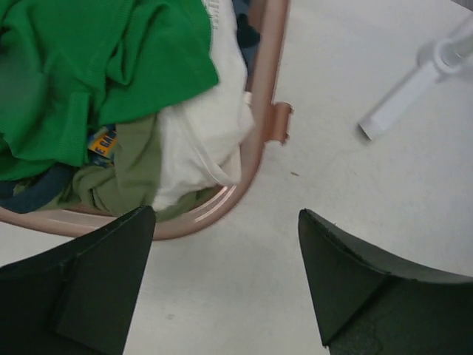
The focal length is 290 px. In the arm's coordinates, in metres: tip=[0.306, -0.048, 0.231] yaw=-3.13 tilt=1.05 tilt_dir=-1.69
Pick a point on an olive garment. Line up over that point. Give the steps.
Olive garment: pixel (122, 177)
Going straight down, the gripper lands at: (200, 217)
Offset right in the image ≈ -0.063 m
Offset up in the image ≈ 0.027 m
Image right, in the arm's axes = (cos(yaw), sin(yaw)) = (cos(-3.13), sin(-3.13)) = (-1.000, -0.012)
Image up, in the arm's axes = (-sin(yaw), cos(yaw)) = (0.012, -1.000)
Move = offset right × image right + offset up × image up = -0.063 × (-1.000, -0.012) + 0.027 × (0.012, -1.000) = (0.063, -0.026) m
Target = tip + move = (0.306, -0.048) + (0.063, -0.026) = (0.369, -0.074) m
Distance to move = √(0.063² + (-0.026)²) = 0.068 m
Lined up before the move (within 0.02 m)? 0.068 ≥ 0.02, so no
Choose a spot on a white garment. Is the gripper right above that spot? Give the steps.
White garment: pixel (199, 140)
Going straight down, the gripper lands at: (200, 217)
Offset right in the image ≈ -0.006 m
Offset up in the image ≈ 0.061 m
Image right, in the arm's axes = (cos(yaw), sin(yaw)) = (cos(-3.13), sin(-3.13)) = (-1.000, -0.012)
Image up, in the arm's axes = (-sin(yaw), cos(yaw)) = (0.012, -1.000)
Move = offset right × image right + offset up × image up = -0.006 × (-1.000, -0.012) + 0.061 × (0.012, -1.000) = (0.007, -0.061) m
Target = tip + move = (0.306, -0.048) + (0.007, -0.061) = (0.313, -0.109) m
Distance to move = √(0.007² + (-0.061)²) = 0.061 m
Lined up (within 0.02 m)? 0.061 ≥ 0.02, so no
